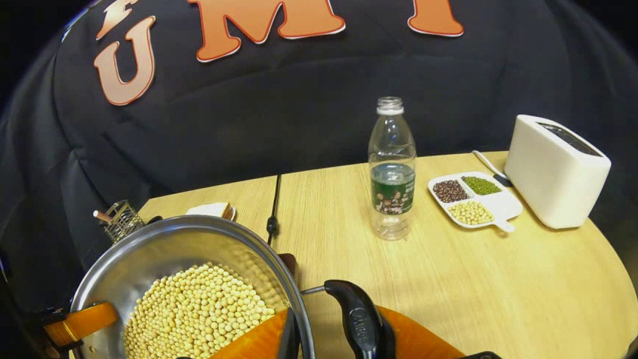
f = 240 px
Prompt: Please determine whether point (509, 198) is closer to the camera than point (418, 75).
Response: yes

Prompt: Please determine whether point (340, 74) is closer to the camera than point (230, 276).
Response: no

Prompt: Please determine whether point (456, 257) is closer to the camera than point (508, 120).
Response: yes

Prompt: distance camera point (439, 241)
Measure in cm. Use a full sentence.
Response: The range from the camera to point (439, 241) is 29.9 centimeters.

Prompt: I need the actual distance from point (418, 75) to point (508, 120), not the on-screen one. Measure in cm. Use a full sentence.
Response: A straight line from point (418, 75) to point (508, 120) would be 33.2 centimeters long.

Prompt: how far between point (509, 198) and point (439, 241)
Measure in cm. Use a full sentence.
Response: From point (509, 198) to point (439, 241) it is 17.4 centimeters.

